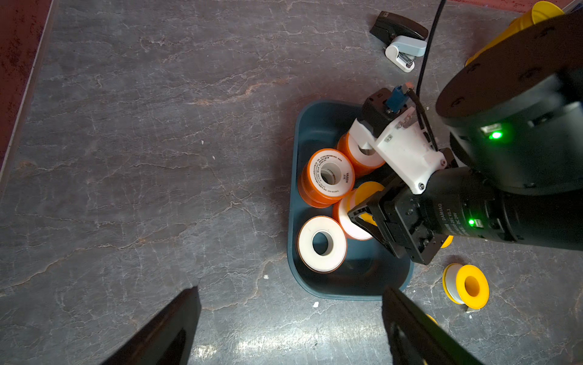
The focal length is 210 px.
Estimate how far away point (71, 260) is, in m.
0.256
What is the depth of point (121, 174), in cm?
28.8
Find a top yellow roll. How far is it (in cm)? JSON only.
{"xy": [531, 18], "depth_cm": 34.0}
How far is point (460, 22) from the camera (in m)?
0.485
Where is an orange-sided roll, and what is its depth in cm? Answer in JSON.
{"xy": [365, 162], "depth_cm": 29.5}
